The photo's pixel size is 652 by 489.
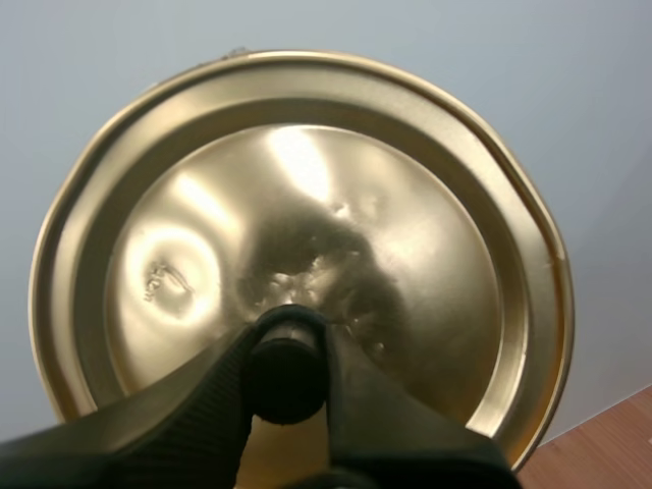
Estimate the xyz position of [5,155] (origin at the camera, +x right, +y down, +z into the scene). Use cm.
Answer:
(-25.1, -6.8, 30.0)

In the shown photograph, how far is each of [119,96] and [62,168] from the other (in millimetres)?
74

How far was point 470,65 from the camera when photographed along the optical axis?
13.46 inches

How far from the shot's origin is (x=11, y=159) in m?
0.302

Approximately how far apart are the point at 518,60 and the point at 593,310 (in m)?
0.326

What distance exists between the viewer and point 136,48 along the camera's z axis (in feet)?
0.957

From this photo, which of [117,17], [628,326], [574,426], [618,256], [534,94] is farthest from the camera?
[574,426]

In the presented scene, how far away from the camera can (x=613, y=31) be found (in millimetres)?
357

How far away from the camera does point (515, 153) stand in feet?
1.246

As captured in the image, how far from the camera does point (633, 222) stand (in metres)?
0.448

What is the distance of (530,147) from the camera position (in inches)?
15.09

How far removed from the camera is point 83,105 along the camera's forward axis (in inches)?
11.73

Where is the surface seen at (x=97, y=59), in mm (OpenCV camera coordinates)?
(-174, -136, 289)

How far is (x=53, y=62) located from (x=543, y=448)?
2.451ft

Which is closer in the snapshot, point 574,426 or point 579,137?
point 579,137

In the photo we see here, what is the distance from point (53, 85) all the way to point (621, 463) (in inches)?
30.41

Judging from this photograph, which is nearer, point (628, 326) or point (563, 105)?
point (563, 105)

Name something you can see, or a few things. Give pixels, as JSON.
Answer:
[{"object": "round gold lid", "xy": [305, 205]}]
